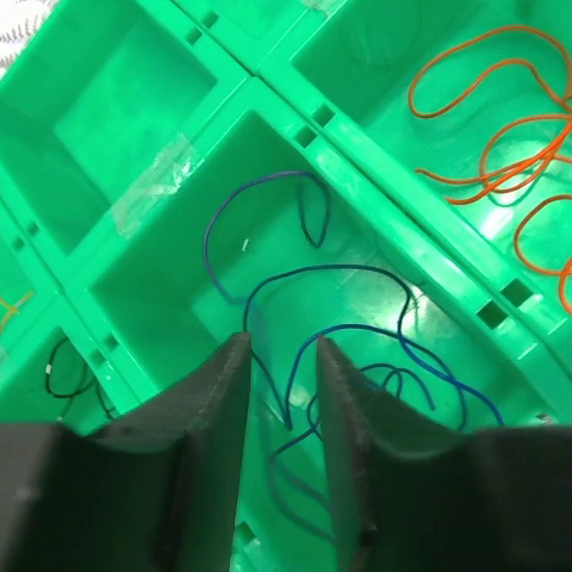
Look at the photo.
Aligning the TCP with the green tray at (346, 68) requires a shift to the right.
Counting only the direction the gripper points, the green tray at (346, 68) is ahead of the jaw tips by 0.117 meters.
